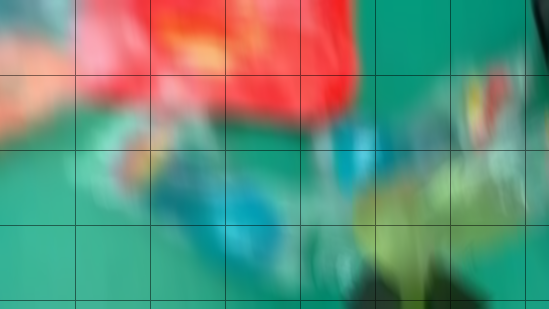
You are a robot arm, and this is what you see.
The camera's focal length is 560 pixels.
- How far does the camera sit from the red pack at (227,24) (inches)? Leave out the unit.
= 6.5
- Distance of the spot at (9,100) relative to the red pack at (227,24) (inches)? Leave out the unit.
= 2.4
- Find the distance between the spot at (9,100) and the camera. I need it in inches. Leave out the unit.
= 6.1
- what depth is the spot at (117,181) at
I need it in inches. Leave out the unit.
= 6.0
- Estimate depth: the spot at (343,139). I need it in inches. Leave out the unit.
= 6.2
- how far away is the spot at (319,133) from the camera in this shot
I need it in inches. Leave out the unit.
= 6.3
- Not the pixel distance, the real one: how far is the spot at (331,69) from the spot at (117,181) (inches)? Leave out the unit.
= 2.7
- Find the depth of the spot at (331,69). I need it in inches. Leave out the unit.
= 6.4
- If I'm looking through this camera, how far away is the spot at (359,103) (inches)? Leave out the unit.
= 6.6
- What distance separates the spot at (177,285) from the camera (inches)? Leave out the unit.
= 5.7
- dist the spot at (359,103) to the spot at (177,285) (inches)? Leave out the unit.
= 2.9
